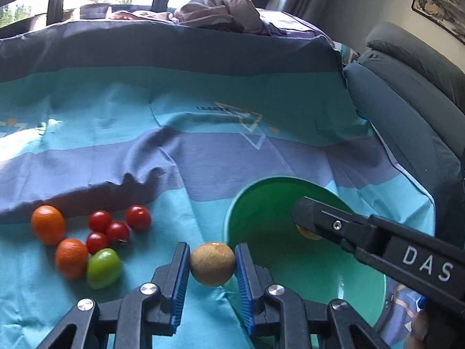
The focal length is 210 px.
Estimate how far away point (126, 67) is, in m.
0.408
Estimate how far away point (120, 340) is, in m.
0.048
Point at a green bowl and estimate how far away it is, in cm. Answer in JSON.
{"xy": [314, 268], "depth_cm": 25.3}
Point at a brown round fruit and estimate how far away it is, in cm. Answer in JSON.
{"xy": [213, 259], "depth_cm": 10.8}
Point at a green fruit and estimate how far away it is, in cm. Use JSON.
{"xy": [103, 265], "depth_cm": 17.3}
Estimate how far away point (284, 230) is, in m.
0.280
